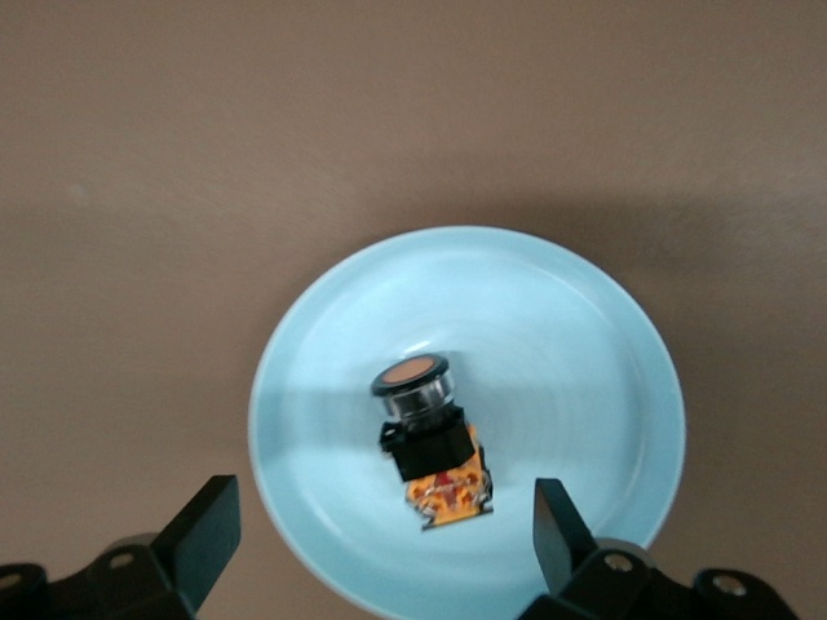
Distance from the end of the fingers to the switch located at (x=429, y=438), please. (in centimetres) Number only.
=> 3.9
